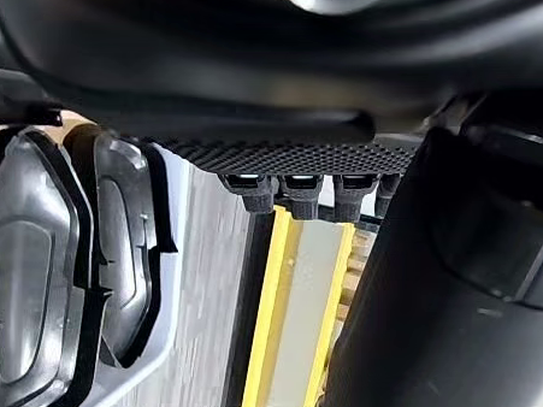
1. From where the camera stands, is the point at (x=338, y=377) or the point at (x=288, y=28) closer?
the point at (x=288, y=28)
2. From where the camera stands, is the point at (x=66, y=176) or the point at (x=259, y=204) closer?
the point at (x=259, y=204)
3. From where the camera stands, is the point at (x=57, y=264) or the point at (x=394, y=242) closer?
the point at (x=394, y=242)
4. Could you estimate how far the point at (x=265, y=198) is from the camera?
around 14.3 cm
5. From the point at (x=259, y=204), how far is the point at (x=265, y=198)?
around 0.6 cm
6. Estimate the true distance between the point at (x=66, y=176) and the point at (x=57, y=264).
around 9.0 cm
